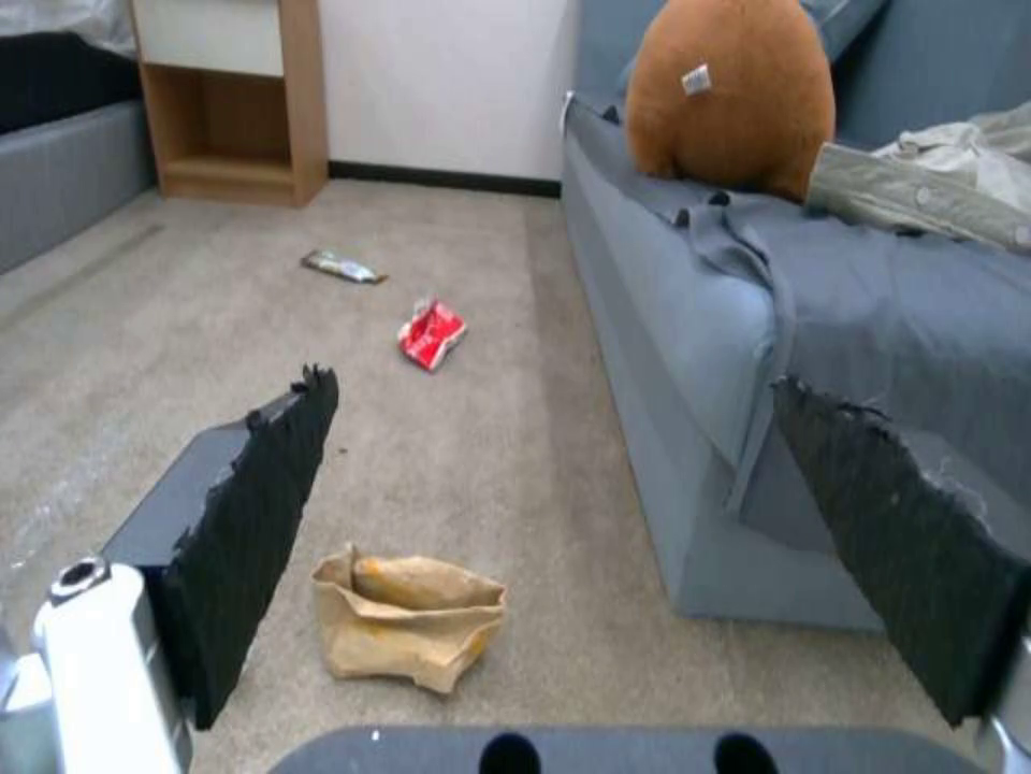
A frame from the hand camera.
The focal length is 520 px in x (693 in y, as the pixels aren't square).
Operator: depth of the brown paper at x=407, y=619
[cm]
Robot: approximately 51.5 centimetres
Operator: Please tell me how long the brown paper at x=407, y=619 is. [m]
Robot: approximately 0.178 metres
